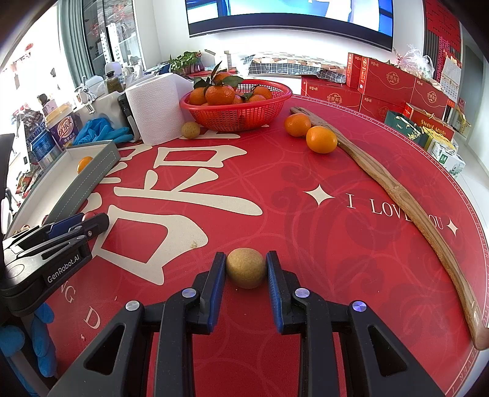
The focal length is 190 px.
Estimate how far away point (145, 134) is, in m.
0.242
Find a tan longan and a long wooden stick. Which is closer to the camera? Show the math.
Tan longan: pixel (245, 267), depth ≈ 10.4 cm
Long wooden stick: pixel (397, 195), depth ≈ 14.9 cm
Depths: 10.4 < 14.9
Closer to the camera: tan longan
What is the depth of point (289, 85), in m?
1.205
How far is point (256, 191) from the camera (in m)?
0.175
